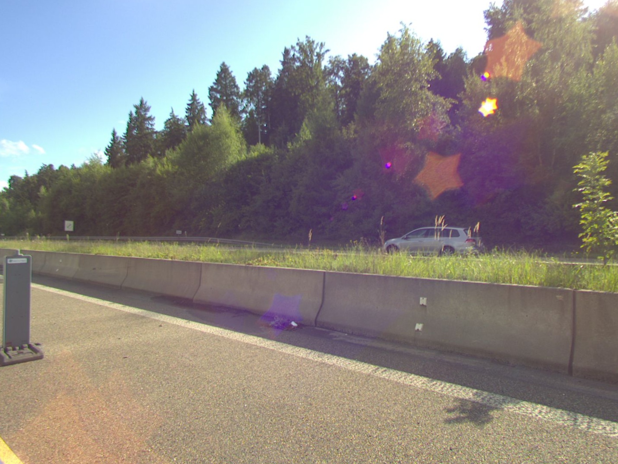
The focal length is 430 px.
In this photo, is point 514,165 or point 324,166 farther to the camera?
point 324,166

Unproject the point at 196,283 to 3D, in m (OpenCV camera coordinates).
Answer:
(-2.44, 1.08, 9.31)

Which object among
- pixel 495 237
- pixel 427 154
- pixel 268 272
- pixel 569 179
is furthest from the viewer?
pixel 427 154

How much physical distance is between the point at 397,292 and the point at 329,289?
1.20 metres

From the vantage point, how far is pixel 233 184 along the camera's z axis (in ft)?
147

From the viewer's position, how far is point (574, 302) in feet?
14.9

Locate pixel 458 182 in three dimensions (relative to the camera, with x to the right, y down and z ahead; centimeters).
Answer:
(967, -314, 2777)

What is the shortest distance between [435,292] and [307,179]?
98.8 feet

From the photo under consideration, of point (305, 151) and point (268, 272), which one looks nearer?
point (268, 272)

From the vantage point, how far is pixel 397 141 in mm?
32696

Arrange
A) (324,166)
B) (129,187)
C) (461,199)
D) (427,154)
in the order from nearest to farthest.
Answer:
(461,199)
(427,154)
(324,166)
(129,187)

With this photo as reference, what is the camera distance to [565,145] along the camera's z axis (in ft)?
73.9

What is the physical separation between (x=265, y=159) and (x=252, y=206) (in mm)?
5160

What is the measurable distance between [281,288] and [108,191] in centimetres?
6235

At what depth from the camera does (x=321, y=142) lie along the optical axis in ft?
123

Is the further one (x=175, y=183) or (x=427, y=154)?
(x=175, y=183)

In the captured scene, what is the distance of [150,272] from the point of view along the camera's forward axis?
422 inches

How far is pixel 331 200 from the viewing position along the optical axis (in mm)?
35768

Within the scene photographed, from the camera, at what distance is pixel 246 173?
4439 centimetres

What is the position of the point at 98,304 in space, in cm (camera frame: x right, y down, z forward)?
(-452, 150, 927)

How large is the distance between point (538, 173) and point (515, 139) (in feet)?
9.47

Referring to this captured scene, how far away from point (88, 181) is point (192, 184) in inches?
1240

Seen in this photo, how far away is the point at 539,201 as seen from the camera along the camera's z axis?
2537 centimetres
